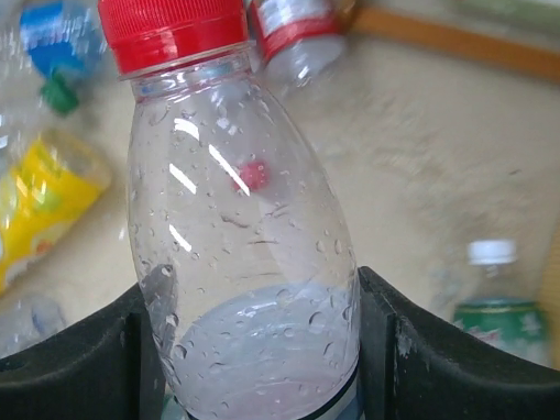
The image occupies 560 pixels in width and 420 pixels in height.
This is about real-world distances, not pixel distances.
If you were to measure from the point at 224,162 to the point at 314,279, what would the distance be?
0.03 metres

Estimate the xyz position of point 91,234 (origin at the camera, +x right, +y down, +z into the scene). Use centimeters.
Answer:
(-17.1, 2.3, 42.7)

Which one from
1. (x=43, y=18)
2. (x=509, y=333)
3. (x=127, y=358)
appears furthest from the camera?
(x=43, y=18)

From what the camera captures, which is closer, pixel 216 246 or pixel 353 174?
pixel 216 246

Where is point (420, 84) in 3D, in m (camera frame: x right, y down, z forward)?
(0.118, -0.105, 0.403)

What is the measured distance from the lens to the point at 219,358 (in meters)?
0.10

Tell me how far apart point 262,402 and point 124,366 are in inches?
1.31

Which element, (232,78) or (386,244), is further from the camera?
(386,244)

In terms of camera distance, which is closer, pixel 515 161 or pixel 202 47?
pixel 202 47

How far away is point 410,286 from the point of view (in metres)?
0.39

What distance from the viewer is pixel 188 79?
0.334 feet

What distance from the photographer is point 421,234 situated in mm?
393

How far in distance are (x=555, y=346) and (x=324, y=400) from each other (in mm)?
284

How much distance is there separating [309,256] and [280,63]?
0.946 feet

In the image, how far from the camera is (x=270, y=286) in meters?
0.10

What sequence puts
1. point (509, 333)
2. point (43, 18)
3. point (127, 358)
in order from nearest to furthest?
point (127, 358) → point (509, 333) → point (43, 18)

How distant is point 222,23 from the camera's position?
0.335ft

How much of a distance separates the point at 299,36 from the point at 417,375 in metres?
0.32

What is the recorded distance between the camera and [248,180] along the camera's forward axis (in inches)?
3.99

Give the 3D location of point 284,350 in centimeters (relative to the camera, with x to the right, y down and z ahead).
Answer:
(0.1, 3.1, 10.5)

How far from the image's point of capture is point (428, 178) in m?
0.40

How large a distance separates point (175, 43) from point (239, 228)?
0.04 metres

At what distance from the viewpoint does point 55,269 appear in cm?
42.8
